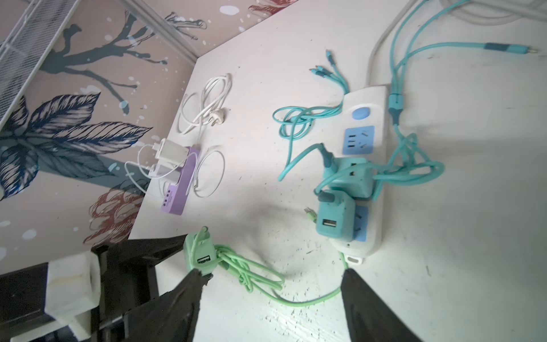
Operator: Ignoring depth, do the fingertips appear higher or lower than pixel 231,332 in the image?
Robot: Higher.
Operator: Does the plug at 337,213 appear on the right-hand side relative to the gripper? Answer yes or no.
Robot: Yes.
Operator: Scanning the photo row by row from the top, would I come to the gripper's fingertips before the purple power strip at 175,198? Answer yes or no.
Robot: No.
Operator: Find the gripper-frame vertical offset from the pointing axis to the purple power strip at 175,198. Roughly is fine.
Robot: Down by 175mm.
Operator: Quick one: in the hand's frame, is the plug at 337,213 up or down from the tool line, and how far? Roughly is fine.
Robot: Down by 24mm.
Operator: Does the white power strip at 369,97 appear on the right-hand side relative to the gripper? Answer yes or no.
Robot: Yes.
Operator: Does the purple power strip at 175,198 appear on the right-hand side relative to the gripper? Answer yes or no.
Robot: No.
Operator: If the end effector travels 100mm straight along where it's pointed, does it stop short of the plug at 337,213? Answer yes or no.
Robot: No.
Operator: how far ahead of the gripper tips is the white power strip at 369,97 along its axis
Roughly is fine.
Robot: 185mm.
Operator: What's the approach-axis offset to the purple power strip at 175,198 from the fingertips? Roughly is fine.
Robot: 313mm.
